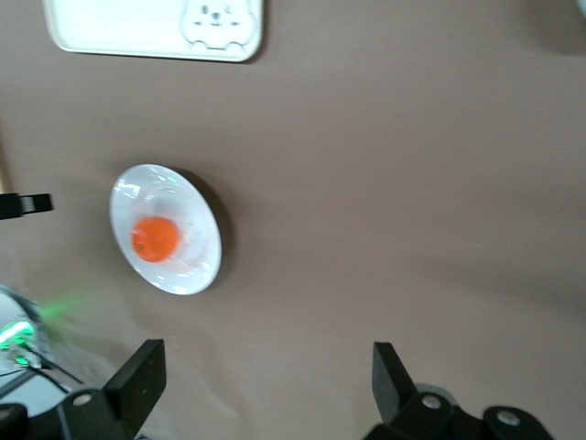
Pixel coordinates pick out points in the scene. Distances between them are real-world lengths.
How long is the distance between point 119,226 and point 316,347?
1.301 feet

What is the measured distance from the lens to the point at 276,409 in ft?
2.14

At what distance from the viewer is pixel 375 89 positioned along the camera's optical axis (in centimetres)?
41.3

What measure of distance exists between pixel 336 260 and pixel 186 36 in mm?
373

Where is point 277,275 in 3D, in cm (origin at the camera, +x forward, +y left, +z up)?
(55.4, 2.7, -8.4)

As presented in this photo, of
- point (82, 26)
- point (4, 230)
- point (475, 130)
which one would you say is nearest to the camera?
point (475, 130)

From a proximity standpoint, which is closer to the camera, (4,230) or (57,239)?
(57,239)

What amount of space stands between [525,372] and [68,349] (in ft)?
3.24

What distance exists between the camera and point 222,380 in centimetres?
68.6

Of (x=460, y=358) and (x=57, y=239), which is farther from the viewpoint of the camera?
(x=57, y=239)

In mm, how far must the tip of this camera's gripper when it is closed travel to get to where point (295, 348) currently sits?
449

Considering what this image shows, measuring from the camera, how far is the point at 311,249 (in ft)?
1.69

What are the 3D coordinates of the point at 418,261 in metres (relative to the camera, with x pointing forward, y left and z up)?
(0.457, -0.159, -0.052)

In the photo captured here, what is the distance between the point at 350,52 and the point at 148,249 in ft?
1.34

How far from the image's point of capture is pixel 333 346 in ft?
1.81

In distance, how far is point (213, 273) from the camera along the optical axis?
1.826 feet

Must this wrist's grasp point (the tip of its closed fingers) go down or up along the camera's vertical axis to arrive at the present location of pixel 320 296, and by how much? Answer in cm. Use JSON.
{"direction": "down", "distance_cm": 5.3}

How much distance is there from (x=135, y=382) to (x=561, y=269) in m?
0.45

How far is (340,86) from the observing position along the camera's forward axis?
427mm

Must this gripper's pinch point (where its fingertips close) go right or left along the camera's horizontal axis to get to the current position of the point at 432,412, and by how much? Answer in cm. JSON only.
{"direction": "right", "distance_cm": 5.0}

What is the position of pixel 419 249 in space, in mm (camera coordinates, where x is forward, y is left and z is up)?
(451, -159, -36)

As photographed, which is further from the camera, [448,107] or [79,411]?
[448,107]

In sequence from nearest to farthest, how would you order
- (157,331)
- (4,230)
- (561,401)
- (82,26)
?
(561,401), (82,26), (157,331), (4,230)

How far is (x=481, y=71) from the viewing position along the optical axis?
36.6 centimetres

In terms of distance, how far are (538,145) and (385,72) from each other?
179mm

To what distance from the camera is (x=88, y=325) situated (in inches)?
32.30

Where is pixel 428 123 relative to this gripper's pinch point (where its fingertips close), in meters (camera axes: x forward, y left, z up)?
(0.238, -0.162, 0.172)
